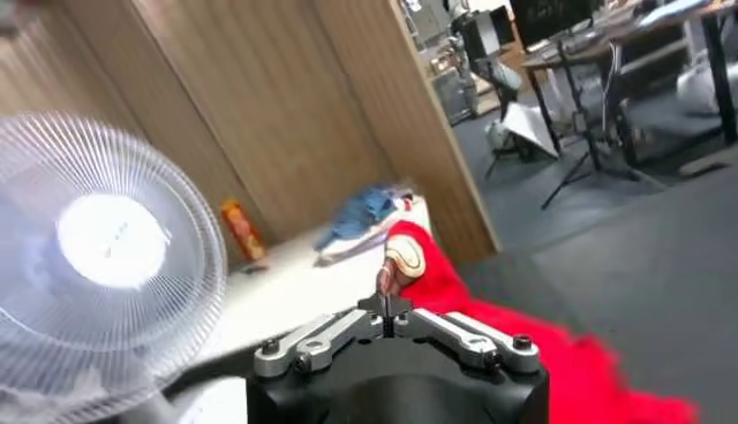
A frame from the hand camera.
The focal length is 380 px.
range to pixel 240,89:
1.253 m
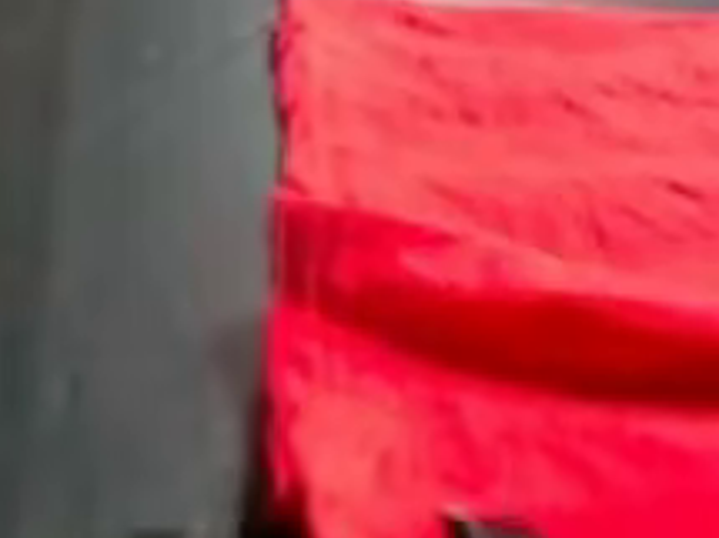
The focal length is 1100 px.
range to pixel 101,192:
0.361 m
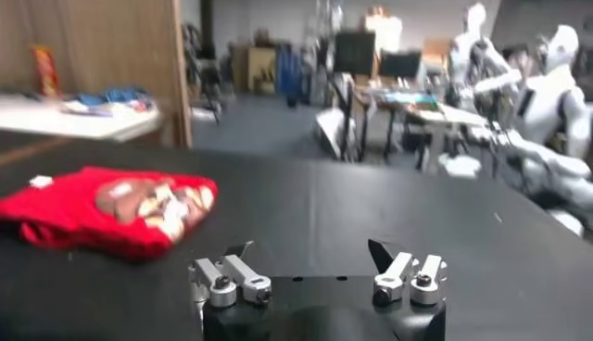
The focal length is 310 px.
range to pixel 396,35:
6.627 m
